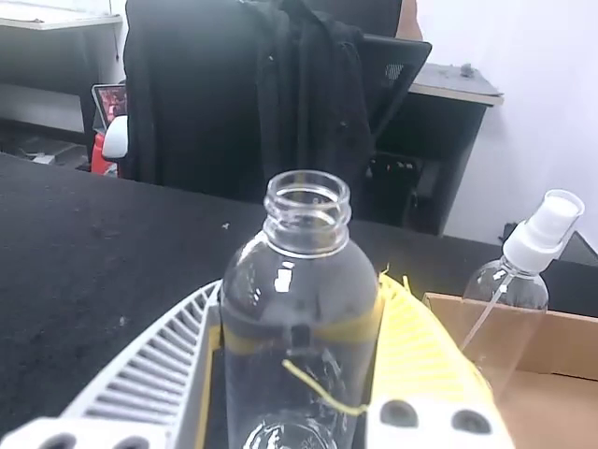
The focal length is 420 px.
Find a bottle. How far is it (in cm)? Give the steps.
Pixel: (302, 304)
Edge pixels: (220, 309), (381, 309)
Size in the image = 381 - 220 = 161 px
Physical size ≈ 4.2 cm
Distance from the camera = focal length × physical size / size in the image = 420 × 4.2 / 161 = 11.0 cm
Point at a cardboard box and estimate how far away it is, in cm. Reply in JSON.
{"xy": [547, 404], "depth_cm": 28.2}
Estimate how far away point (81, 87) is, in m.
1.924
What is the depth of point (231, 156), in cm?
68.4
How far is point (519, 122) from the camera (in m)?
1.657
